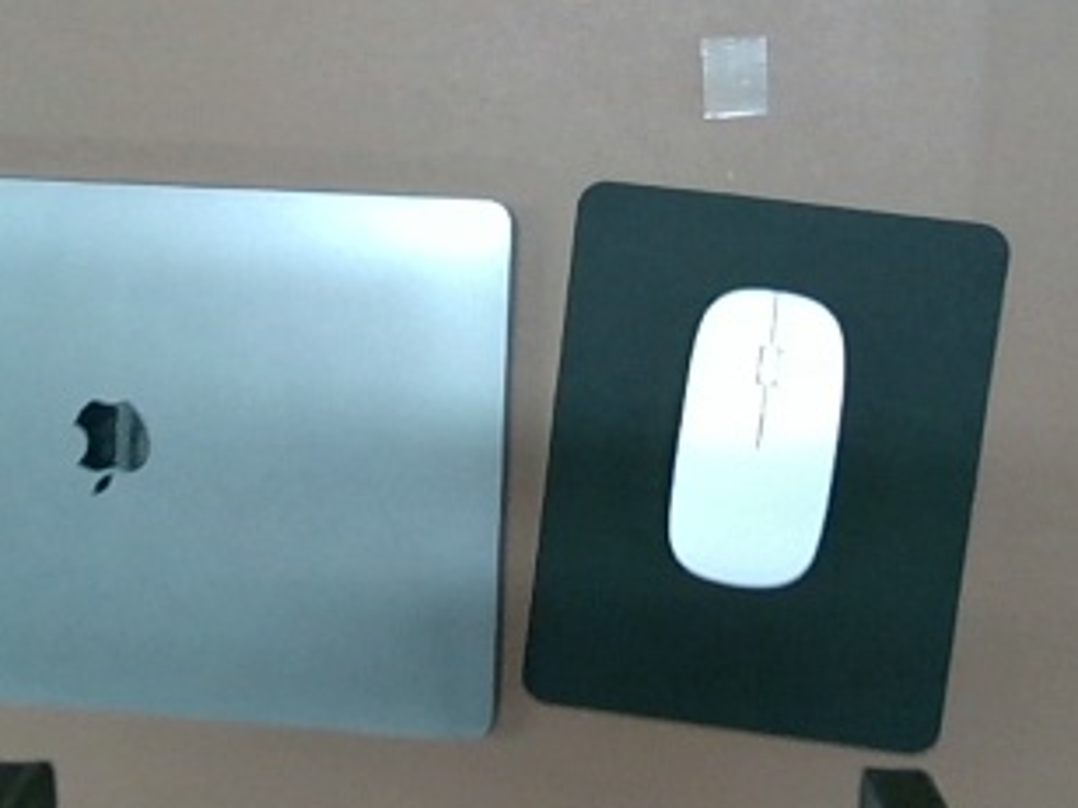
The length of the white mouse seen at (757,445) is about 0.115 metres.
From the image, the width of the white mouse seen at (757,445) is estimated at 0.060 metres.
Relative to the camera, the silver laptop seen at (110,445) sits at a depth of 0.530 metres.
